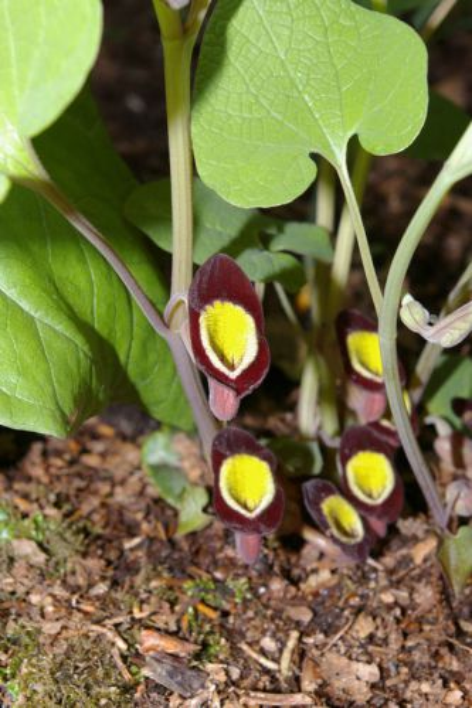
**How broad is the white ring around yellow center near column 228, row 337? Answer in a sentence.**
The width of the white ring around yellow center near column 228, row 337 is 0.014 m.

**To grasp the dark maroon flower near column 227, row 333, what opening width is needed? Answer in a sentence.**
To grasp the dark maroon flower near column 227, row 333, the gripper must open about 0.019 m.

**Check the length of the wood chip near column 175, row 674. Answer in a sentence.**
Lengthwise, the wood chip near column 175, row 674 comes in at around 0.017 m.

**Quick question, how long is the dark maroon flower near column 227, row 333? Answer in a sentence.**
The overall length of the dark maroon flower near column 227, row 333 works out to 0.041 m.

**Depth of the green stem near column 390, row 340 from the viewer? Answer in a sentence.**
The z-distance from the camera to the green stem near column 390, row 340 is 0.404 m.

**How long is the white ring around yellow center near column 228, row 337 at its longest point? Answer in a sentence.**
The maximum extent of the white ring around yellow center near column 228, row 337 is roughly 0.020 m.

